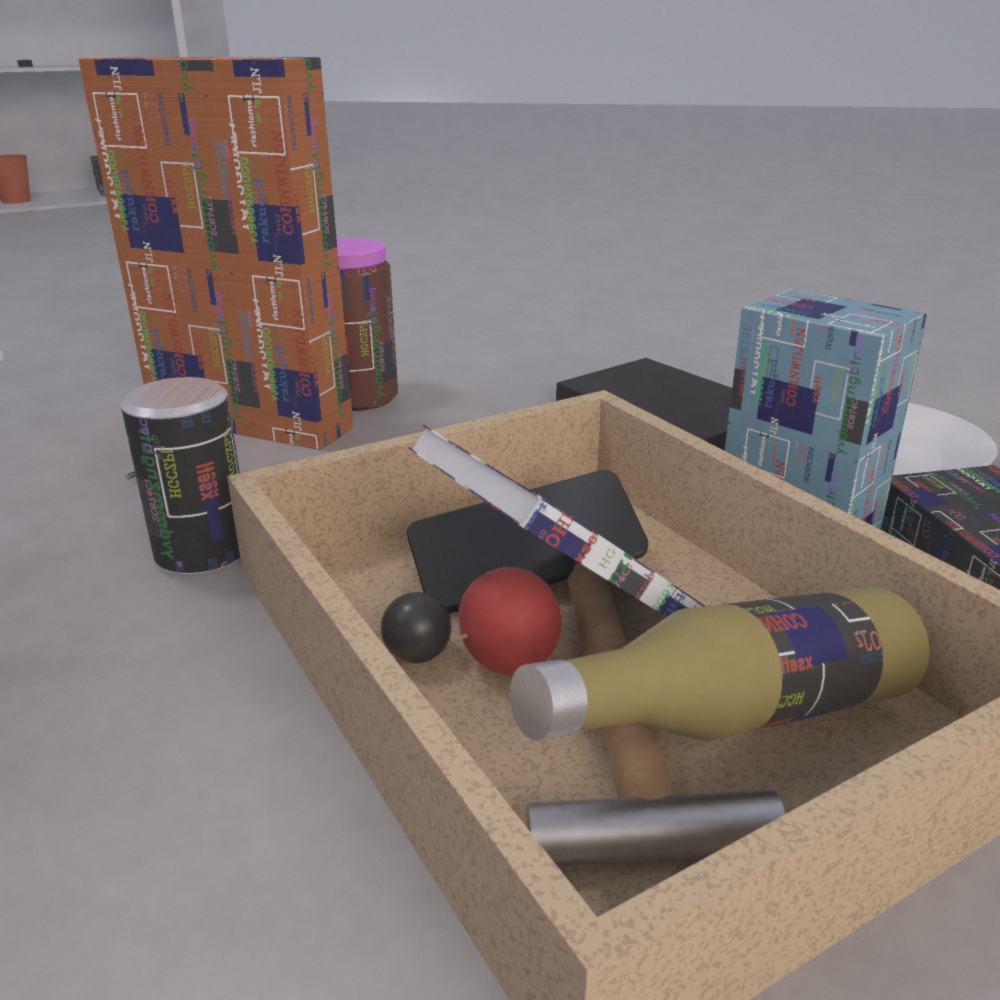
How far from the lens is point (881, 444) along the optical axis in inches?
23.54

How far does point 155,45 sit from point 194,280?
1670 mm

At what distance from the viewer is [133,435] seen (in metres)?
0.568

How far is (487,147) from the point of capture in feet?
9.480

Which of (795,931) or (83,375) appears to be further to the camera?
(83,375)

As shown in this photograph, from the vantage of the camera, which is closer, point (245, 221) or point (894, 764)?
point (894, 764)

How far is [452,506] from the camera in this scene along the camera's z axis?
0.665m

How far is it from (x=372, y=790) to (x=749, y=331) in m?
0.378

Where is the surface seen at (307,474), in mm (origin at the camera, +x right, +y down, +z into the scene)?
(-127, -17, 593)

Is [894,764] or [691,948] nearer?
[691,948]

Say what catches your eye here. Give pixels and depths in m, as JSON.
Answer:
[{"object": "phone", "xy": [504, 543], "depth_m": 0.584}, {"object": "bottle", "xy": [734, 668], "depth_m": 0.386}]

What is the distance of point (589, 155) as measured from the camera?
2.683 m

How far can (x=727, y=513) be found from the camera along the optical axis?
60.1 cm

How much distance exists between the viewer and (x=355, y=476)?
61.3cm

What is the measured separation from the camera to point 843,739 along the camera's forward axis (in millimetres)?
463

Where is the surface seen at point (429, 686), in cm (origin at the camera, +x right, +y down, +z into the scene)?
(-3.9, 10.4, 50.3)

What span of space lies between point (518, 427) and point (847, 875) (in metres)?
0.398

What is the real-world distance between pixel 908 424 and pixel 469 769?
0.624 m
